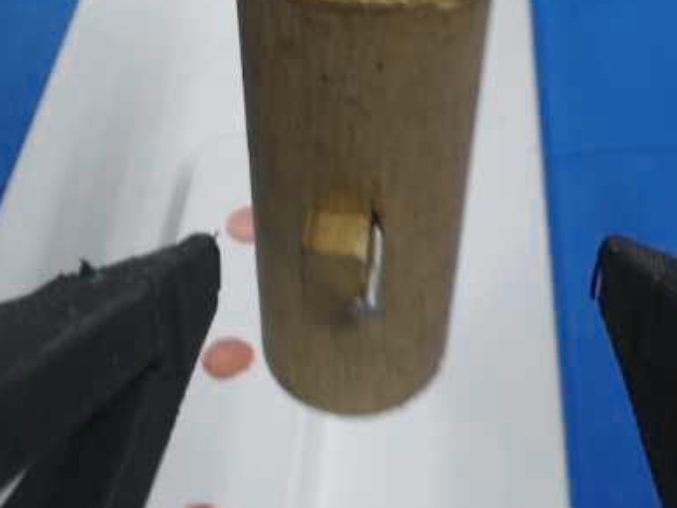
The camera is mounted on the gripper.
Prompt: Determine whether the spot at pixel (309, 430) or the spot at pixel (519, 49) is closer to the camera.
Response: The nearer one is the spot at pixel (309, 430).

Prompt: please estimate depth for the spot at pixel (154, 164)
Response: Approximately 19.4 in.

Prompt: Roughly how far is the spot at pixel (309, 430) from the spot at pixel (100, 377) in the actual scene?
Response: It comes to 10.0 in.

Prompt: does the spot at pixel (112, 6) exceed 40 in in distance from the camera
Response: No.

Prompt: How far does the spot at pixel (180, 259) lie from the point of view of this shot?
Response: Around 5.9 in.

